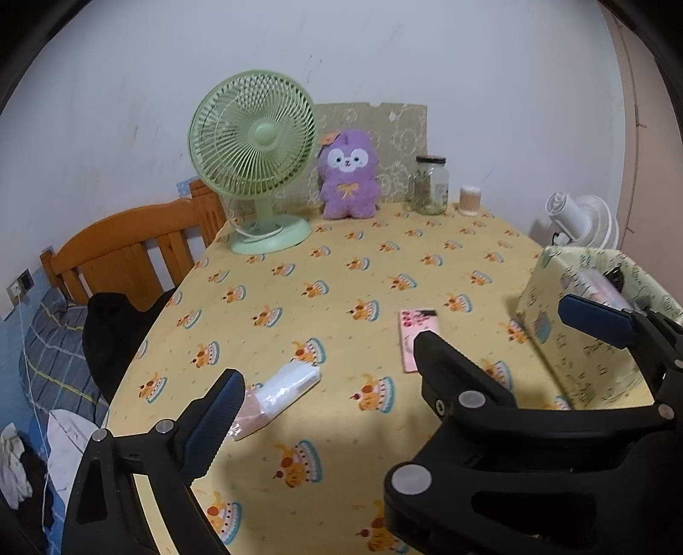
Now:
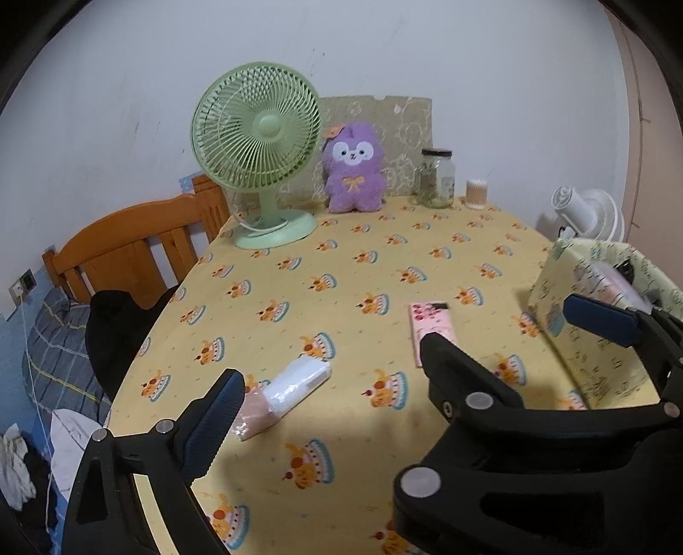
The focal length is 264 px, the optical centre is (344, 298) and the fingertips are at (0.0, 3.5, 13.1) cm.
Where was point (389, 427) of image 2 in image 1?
[376, 430]
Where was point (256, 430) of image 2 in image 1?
[248, 430]
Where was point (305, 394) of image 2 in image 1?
[295, 397]
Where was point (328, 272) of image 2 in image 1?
[321, 279]
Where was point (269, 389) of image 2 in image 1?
[262, 392]
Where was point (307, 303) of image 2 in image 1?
[300, 309]
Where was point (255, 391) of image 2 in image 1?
[248, 394]
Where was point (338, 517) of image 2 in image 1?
[326, 515]
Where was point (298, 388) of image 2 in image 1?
[289, 391]
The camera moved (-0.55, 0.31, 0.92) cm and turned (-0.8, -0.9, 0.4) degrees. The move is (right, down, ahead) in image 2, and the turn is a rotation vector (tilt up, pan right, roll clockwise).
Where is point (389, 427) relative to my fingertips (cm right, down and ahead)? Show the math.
Same point in image 1: (376, 430)
Lens distortion: too large to triangulate
Depth by eye ≈ 17.8 cm
Right of the camera ≈ 3.3 cm
Down from the camera ≈ 9.6 cm
Offset = (right, down, depth) - fingertips = (3.3, 9.6, 17.8) - (0.0, 3.5, 13.1) = (3.3, 6.1, 4.7) cm
Is that point where the fingertips would close? no
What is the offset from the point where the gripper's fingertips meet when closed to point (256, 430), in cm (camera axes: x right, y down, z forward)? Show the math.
Same point in image 1: (248, 430)
Lens distortion: too large to triangulate
Depth by eye ≈ 17.5 cm
Right of the camera ≈ -6.7 cm
Down from the camera ≈ 10.0 cm
Offset = (right, down, depth) - fingertips = (-6.7, 10.0, 17.5) - (0.0, 3.5, 13.1) = (-6.7, 6.5, 4.4) cm
Is that point where the fingertips would close? no
